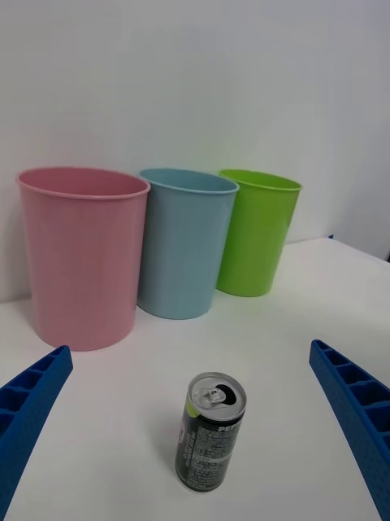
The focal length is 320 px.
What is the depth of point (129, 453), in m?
0.32
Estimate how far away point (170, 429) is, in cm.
35.2
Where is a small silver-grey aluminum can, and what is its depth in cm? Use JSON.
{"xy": [210, 444], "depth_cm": 26.9}
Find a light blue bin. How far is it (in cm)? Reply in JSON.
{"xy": [185, 240], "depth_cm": 47.6}
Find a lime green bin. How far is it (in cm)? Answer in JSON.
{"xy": [256, 232], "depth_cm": 58.0}
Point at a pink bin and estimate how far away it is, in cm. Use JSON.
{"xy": [81, 253], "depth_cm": 37.8}
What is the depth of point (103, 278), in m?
0.41
